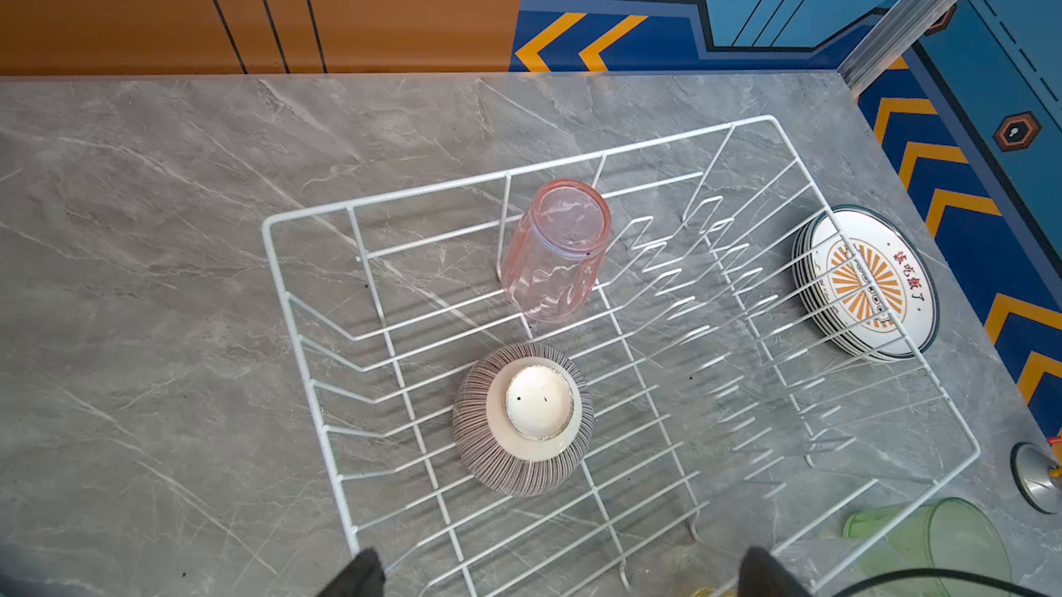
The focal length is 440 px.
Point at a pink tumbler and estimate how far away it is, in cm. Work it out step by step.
Pixel: (550, 268)
Edges: (530, 318), (585, 184)
Span in the image = sqrt((585 - 530)**2 + (318 - 184)**2) = 145 px
Real span ~ 11.5 cm
Distance from the camera = focal length * real span / span in the image = 440 * 11.5 / 145 = 34.9 cm
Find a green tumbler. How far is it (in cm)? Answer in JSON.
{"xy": [947, 535], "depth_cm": 35.1}
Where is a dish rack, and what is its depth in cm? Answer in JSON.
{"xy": [759, 432], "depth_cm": 44.0}
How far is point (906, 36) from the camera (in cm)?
65.3
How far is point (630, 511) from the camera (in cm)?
37.4
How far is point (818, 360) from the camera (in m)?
0.490
